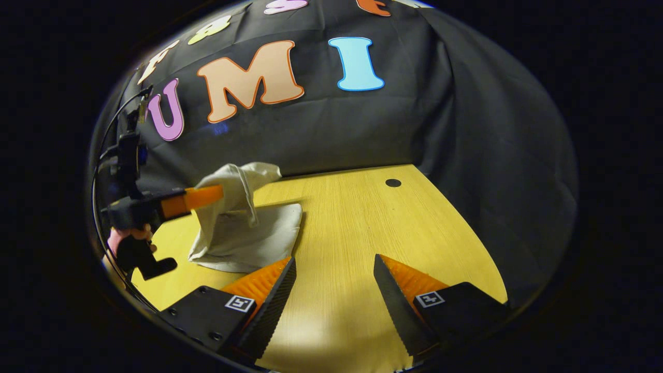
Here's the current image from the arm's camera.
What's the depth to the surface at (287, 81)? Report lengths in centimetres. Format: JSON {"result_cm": 41.1}
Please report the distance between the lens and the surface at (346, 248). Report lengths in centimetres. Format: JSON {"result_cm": 34.0}
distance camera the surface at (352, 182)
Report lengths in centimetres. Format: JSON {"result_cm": 57.1}
